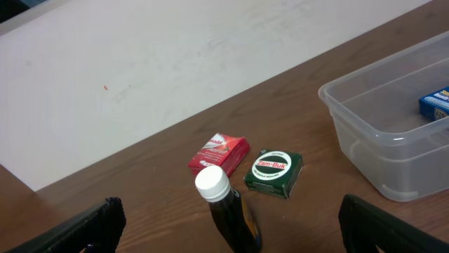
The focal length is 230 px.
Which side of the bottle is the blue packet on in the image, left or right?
right
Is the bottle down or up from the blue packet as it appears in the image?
down
